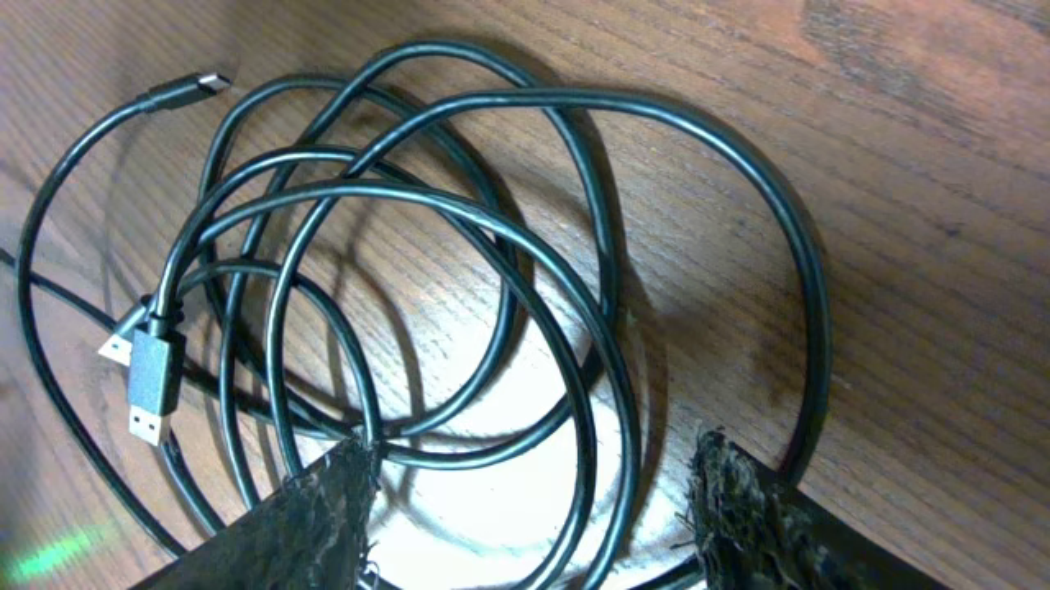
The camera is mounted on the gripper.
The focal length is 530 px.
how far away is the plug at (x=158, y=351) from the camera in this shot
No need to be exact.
15cm

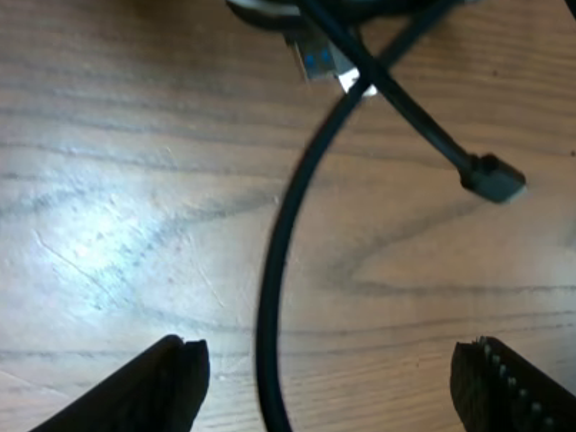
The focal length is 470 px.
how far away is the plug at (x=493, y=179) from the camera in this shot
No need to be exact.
22cm

